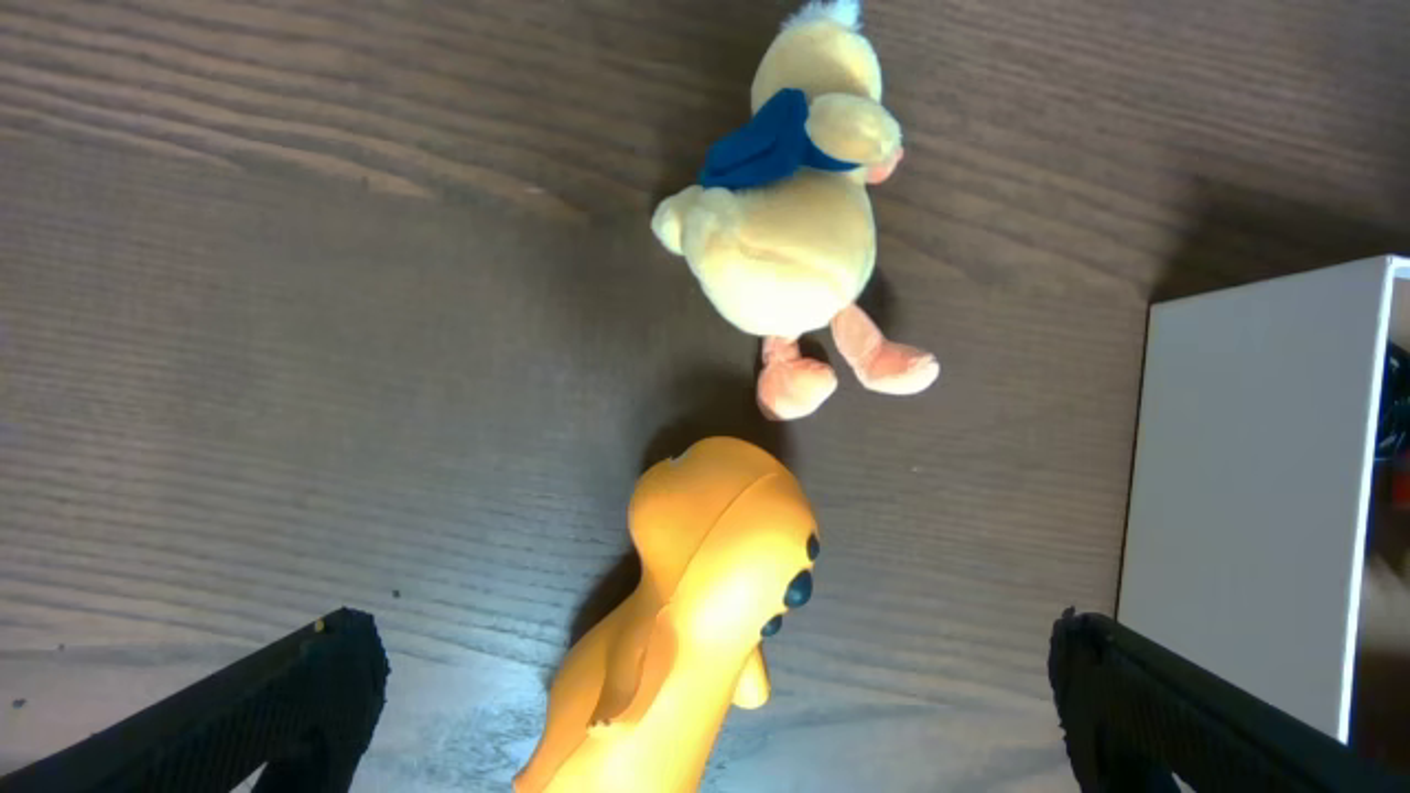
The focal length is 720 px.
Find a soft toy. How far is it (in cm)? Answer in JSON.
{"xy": [772, 230], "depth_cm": 23.5}
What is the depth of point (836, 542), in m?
0.30
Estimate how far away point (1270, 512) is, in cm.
22.8
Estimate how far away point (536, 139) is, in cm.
28.7
